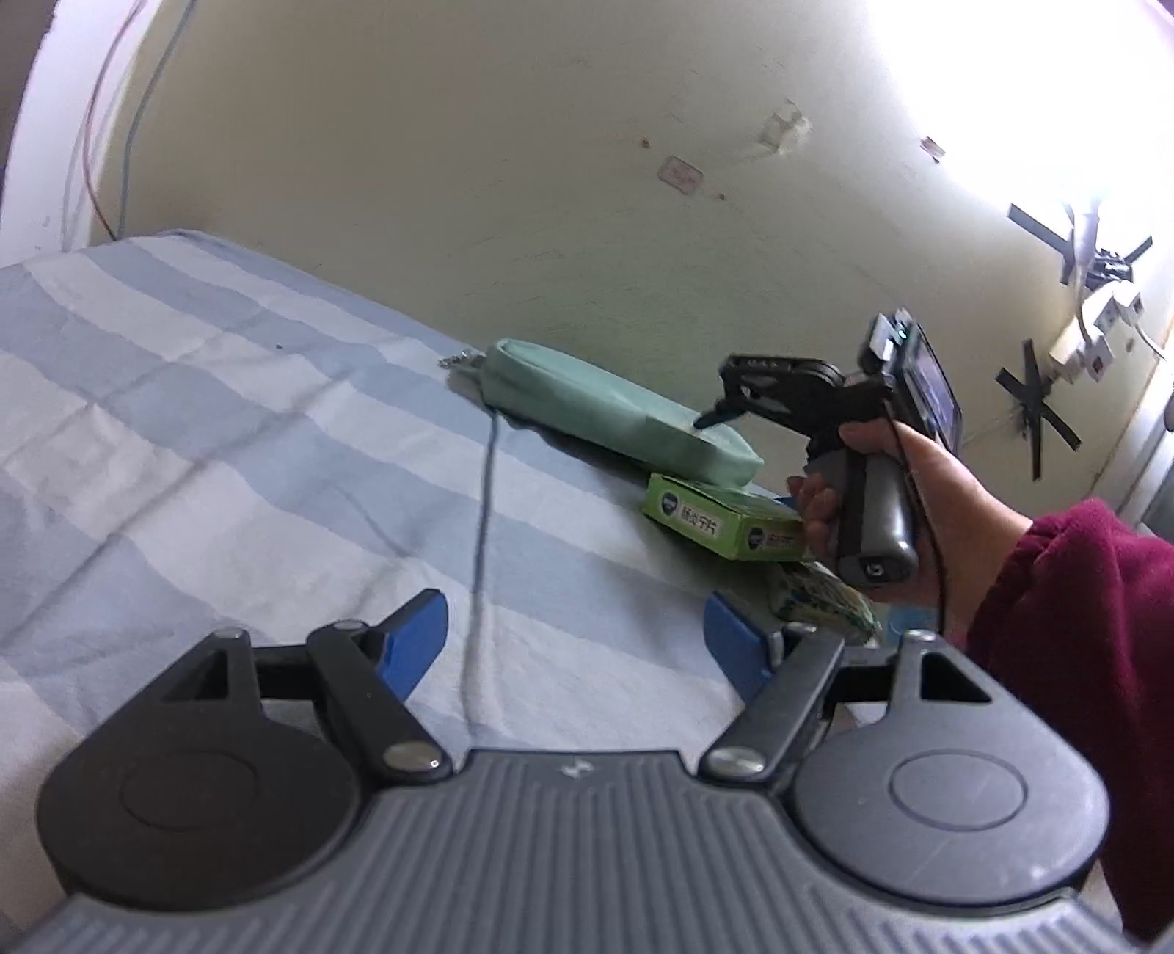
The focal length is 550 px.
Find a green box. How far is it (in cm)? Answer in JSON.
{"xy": [723, 525], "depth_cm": 28.3}
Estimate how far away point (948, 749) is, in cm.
5.4
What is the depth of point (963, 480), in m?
0.235
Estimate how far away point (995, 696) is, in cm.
6.3
